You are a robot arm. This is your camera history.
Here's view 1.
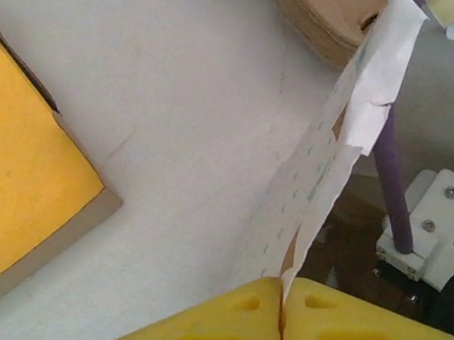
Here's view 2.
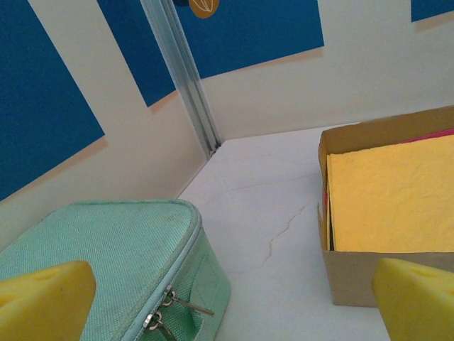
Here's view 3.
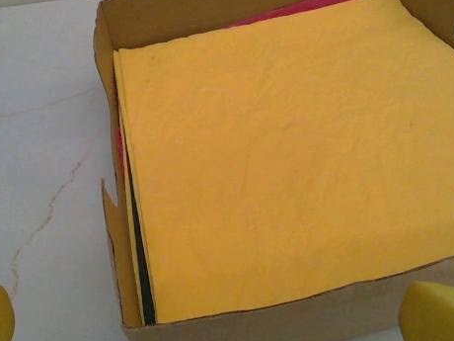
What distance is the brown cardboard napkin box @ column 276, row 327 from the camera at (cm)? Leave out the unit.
11.9
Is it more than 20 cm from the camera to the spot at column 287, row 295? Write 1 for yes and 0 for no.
0
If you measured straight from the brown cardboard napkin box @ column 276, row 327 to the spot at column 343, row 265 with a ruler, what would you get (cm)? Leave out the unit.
4.9
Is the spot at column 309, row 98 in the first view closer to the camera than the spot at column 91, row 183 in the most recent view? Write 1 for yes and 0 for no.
0
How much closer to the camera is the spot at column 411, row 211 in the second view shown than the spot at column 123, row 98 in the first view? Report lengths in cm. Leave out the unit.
11.8
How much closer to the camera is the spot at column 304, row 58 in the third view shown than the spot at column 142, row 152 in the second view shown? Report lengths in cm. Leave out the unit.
23.7
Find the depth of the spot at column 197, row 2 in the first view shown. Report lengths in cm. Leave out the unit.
38.4
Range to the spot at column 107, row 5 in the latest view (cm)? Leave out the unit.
23.2
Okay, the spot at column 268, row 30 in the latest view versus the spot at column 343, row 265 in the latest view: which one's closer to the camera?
spot at column 343, row 265 in the latest view
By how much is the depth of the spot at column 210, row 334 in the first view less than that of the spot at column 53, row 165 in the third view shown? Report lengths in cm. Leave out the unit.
14.5
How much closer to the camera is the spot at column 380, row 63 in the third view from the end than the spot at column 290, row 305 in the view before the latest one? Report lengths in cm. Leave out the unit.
13.8
